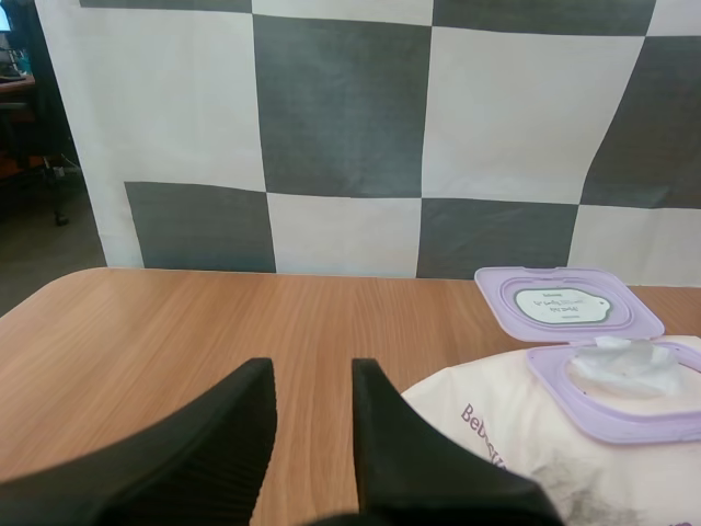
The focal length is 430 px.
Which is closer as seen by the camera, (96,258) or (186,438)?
(186,438)

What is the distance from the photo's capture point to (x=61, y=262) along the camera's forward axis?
2076mm

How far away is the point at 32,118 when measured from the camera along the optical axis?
2.569 metres

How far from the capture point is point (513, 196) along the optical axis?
413 millimetres

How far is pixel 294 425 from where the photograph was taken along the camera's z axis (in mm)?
287

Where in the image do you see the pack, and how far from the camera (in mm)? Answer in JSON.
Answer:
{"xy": [548, 439], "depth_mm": 198}

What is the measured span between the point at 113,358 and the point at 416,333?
253mm

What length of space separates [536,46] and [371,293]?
10.12 inches

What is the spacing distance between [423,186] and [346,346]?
171mm

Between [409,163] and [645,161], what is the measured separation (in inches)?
8.25

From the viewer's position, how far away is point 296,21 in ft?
1.156

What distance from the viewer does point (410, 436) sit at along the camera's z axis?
0.072 metres

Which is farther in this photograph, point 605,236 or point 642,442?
point 605,236

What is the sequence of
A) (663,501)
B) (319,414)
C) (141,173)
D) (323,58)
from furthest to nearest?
1. (141,173)
2. (323,58)
3. (319,414)
4. (663,501)

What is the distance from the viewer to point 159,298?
0.422 metres

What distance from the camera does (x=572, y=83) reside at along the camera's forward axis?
34.0 centimetres

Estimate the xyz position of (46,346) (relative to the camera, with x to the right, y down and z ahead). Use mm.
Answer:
(-263, 72, 356)

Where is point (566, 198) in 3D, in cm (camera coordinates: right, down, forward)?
(20.1, -6.1, 40.9)
